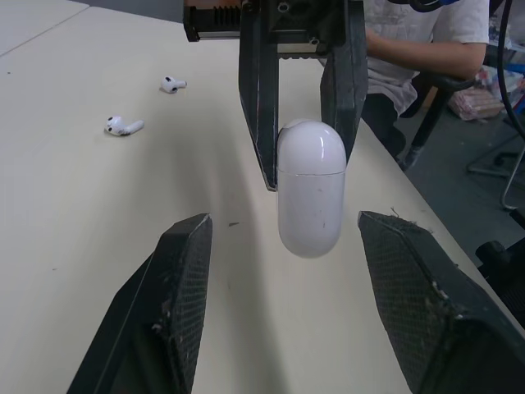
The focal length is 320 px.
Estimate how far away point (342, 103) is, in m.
0.120
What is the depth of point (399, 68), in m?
0.989
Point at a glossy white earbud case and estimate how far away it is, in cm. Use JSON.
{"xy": [311, 192], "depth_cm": 9.3}
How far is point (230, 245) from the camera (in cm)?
19.4
